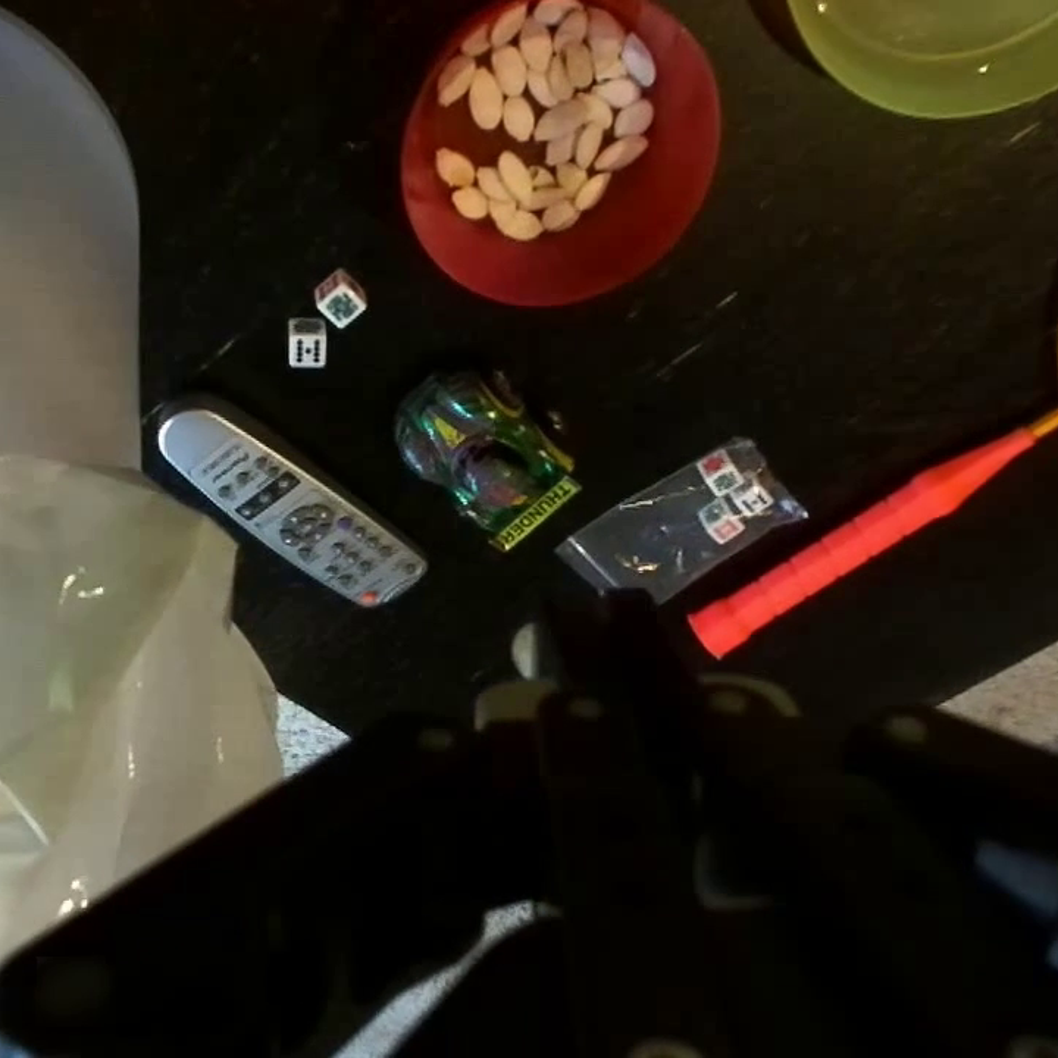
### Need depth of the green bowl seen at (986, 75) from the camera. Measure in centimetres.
Roughly 44 cm.

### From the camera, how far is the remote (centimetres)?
About 53 cm.

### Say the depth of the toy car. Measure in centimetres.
It's roughly 49 cm from the lens.

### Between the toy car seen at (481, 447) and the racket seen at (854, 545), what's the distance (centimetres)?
~24 cm

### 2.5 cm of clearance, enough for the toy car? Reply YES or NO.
NO

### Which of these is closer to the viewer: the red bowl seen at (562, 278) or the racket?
The red bowl is nearer.

